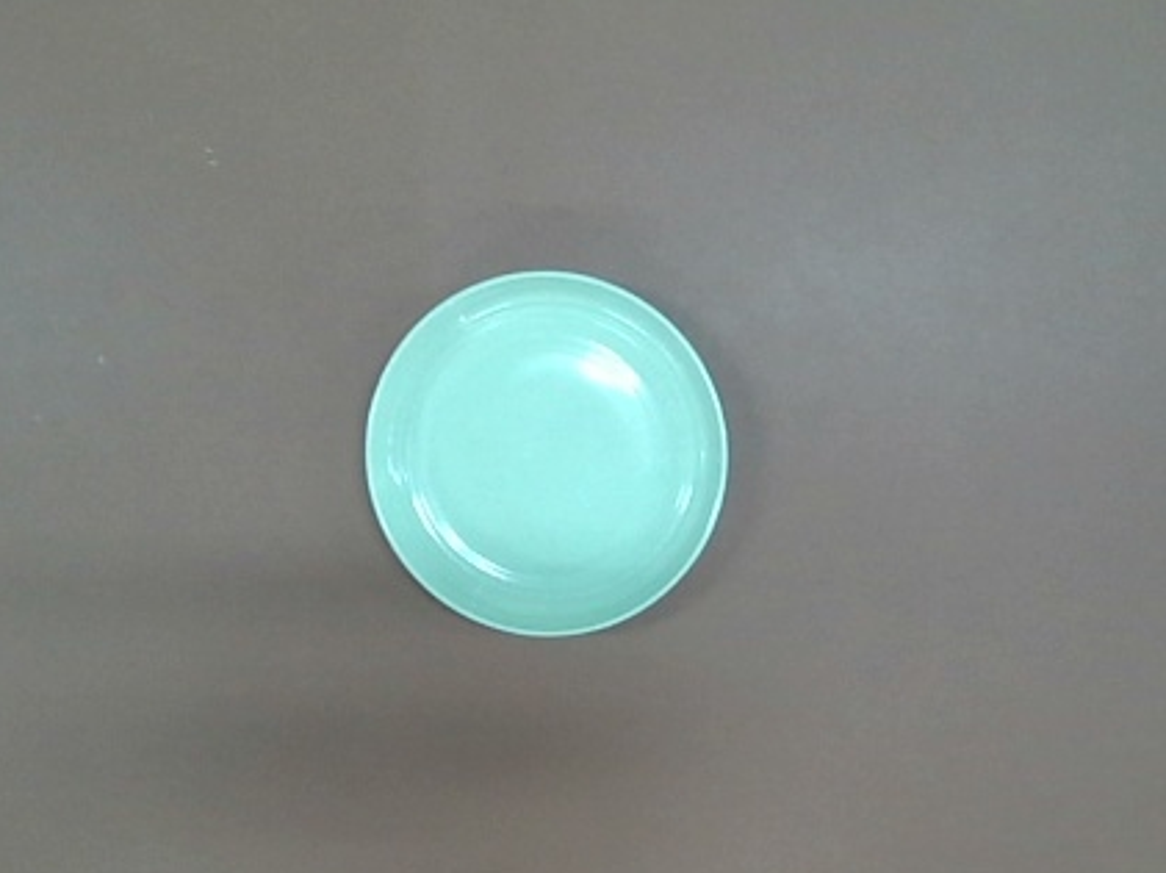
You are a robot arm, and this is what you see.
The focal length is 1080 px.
What's the minimum gripper opening that fits around the green plate in inches? Digits only.
Answer: 7.8
In this picture, how far from the camera is the green plate in inches? Digits only.
Answer: 23.8
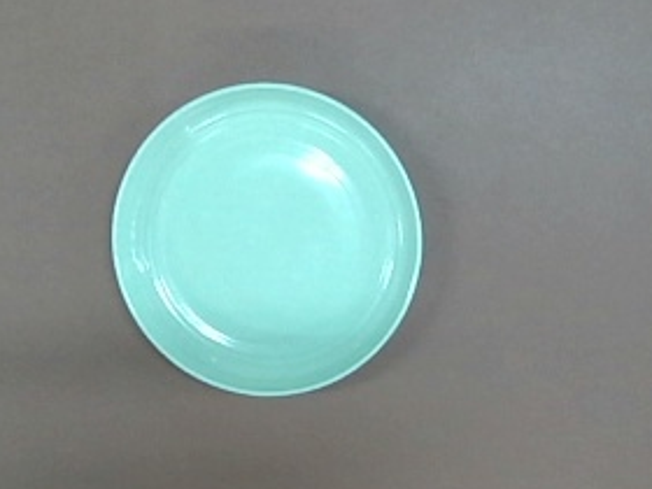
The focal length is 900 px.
In this picture, how far from the camera is the green plate near (266,210) in inches? Digits only.
Answer: 23.3
